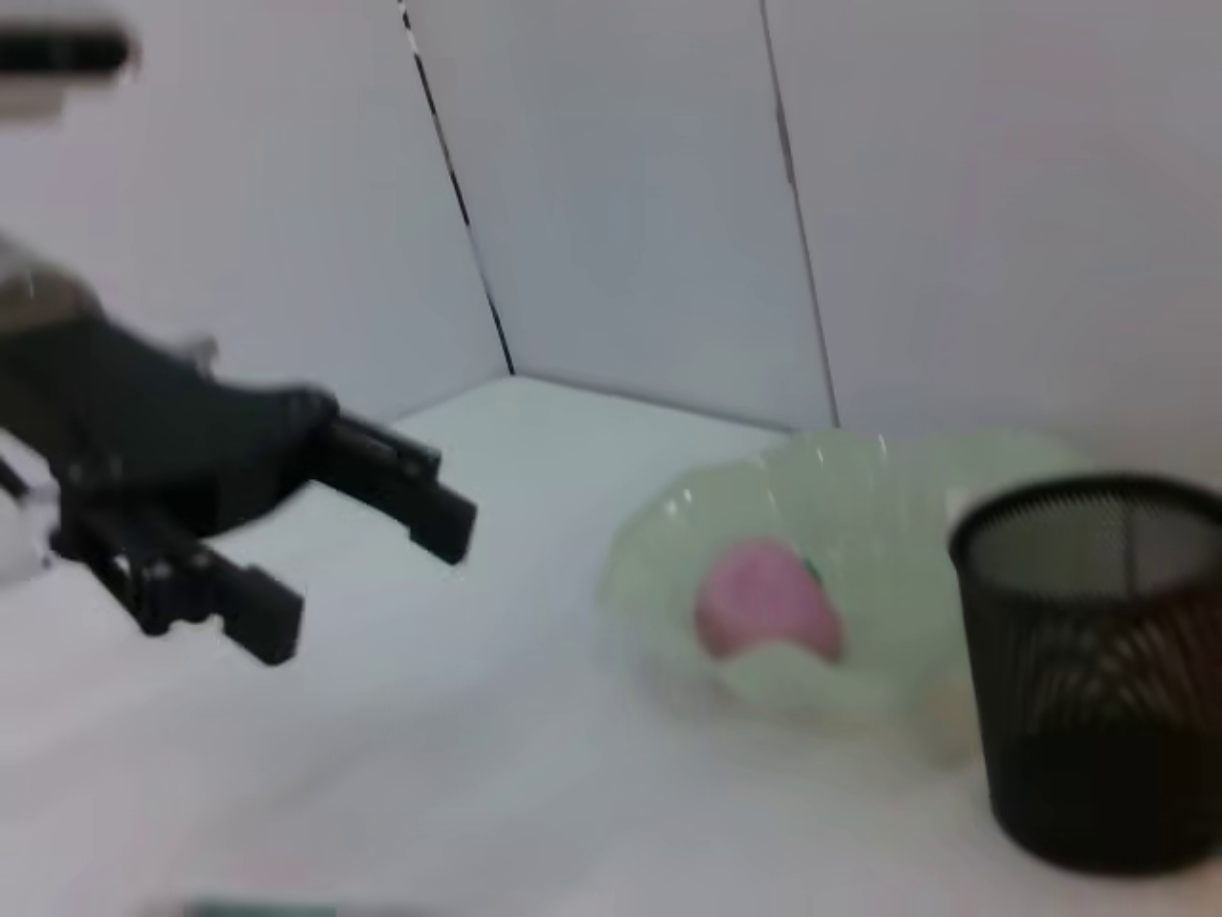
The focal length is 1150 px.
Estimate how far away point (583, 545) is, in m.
0.672
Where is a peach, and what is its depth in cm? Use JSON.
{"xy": [764, 598], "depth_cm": 47.6}
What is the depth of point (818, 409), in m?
0.730
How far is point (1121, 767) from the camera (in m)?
0.340
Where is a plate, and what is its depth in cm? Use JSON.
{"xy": [650, 554], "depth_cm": 52.7}
